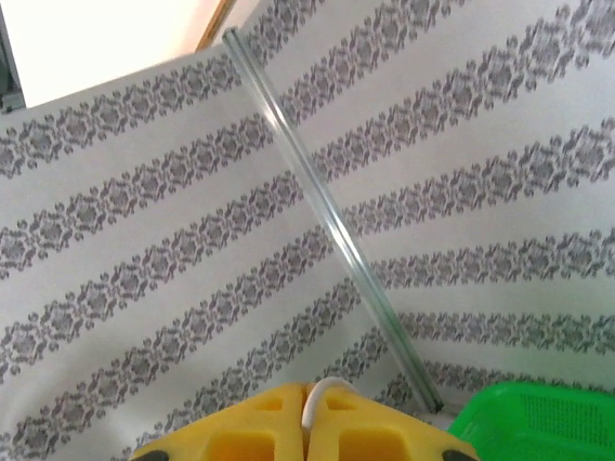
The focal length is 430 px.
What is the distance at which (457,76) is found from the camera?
1.956 feet

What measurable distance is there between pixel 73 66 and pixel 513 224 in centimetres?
311.6

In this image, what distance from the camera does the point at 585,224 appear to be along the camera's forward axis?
0.563 meters

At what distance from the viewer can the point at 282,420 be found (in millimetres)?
72

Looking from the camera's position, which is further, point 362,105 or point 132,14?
point 132,14

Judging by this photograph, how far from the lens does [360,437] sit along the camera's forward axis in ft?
0.230

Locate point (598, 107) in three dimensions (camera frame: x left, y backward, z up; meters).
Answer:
(-0.331, -0.491, 0.140)

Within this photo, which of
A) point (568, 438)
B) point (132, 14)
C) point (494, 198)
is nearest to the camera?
point (494, 198)

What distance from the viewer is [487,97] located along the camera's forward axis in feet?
1.903

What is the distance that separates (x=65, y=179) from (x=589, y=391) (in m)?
0.918

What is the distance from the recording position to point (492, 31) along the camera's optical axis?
1.760 feet

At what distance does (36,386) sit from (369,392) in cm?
65.1

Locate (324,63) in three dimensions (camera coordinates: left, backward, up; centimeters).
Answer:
(-2.9, -76.1, 29.5)

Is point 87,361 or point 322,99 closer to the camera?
point 87,361

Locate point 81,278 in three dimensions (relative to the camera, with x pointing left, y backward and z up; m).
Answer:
(0.373, -0.689, -0.080)

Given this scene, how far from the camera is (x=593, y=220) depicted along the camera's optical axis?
21.75 inches

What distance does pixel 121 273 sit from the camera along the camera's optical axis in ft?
2.366

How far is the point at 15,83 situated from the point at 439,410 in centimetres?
363.5

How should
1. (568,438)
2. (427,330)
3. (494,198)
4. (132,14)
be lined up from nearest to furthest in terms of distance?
(494,198)
(568,438)
(427,330)
(132,14)

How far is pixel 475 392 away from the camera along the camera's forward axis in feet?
2.933

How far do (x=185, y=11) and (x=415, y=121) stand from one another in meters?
2.831

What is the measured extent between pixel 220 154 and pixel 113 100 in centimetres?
21.1

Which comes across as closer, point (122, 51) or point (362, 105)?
point (362, 105)
